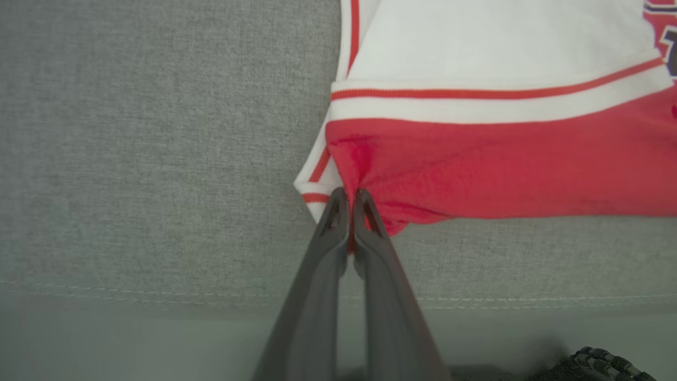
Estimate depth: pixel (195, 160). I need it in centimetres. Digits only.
11.8

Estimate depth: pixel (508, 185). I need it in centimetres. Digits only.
11.8

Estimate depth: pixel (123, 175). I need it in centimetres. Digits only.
11.8

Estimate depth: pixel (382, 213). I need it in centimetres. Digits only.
11.8

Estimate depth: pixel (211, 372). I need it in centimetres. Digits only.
13.8

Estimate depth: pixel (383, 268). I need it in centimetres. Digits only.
7.2

